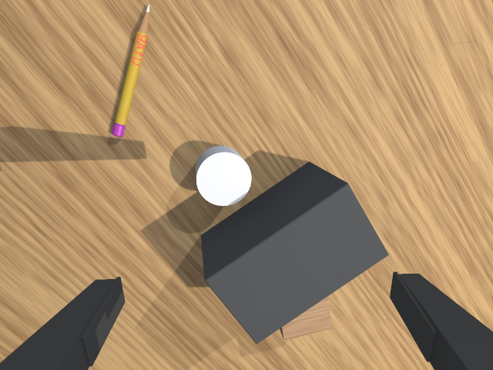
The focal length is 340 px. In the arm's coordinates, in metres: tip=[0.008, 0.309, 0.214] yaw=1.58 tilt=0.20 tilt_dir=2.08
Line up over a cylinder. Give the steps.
Cylinder: at (223, 176)
Where the gripper would land: (222, 191)
Offset right in the image ≈ 0.001 m
Offset up in the image ≈ 0.012 m
Image right, in the arm's axes = (cos(yaw), sin(yaw)) = (cos(1.58), sin(1.58)) = (-0.009, 1.000)
Image up, in the arm's axes = (-sin(yaw), cos(yaw)) = (-1.000, -0.009)
Move = offset right × image right + offset up × image up = 0.001 × (-0.009, 1.000) + 0.012 × (-1.000, -0.009) = (-0.012, 0.001) m
Target = tip + move = (0.008, 0.309) + (-0.012, 0.001) = (-0.004, 0.310) m
Length of the move = √((-0.012)² + 0.001²) = 0.012 m
Lined up before the move (within 0.02 m)? 0.012 < 0.02, so yes
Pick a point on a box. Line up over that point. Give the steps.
Box: at (289, 250)
Where the gripper would land: (222, 191)
Offset right in the image ≈ 0.040 m
Offset up in the image ≈ -0.032 m
Image right, in the arm's axes = (cos(yaw), sin(yaw)) = (cos(1.58), sin(1.58)) = (-0.009, 1.000)
Image up, in the arm's axes = (-sin(yaw), cos(yaw)) = (-1.000, -0.009)
Move = offset right × image right + offset up × image up = 0.040 × (-0.009, 1.000) + (-0.032) × (-1.000, -0.009) = (0.032, 0.040) m
Target = tip + move = (0.008, 0.309) + (0.032, 0.040) = (0.040, 0.349) m
Length of the move = √(0.032² + 0.040²) = 0.051 m
Lined up before the move (within 0.02 m)? 0.051 ≥ 0.02, so no
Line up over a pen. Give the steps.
Pen: at (131, 76)
Where the gripper would land: (222, 191)
Offset right in the image ≈ -0.062 m
Offset up in the image ≈ 0.087 m
Image right, in the arm's axes = (cos(yaw), sin(yaw)) = (cos(1.58), sin(1.58)) = (-0.009, 1.000)
Image up, in the arm's axes = (-sin(yaw), cos(yaw)) = (-1.000, -0.009)
Move = offset right × image right + offset up × image up = -0.062 × (-0.009, 1.000) + 0.087 × (-1.000, -0.009) = (-0.086, -0.063) m
Target = tip + move = (0.008, 0.309) + (-0.086, -0.063) = (-0.078, 0.246) m
Length of the move = √((-0.086)² + (-0.063)²) = 0.107 m
Lined up before the move (within 0.02 m)? 0.107 ≥ 0.02, so no
